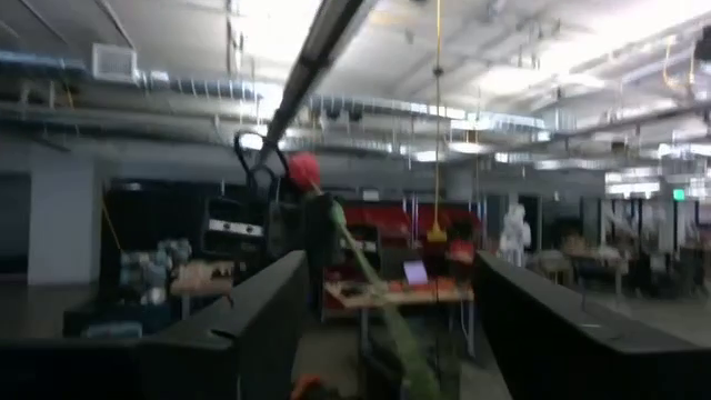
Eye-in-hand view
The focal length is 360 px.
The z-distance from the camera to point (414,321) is 3.62 metres.
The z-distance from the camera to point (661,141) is 5.11 metres.
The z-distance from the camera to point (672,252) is 5.49 metres.
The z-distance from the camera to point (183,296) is 2.50 metres.
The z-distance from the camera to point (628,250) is 5.51 metres.
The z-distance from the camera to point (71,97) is 4.10 metres.
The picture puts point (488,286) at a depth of 0.09 metres.
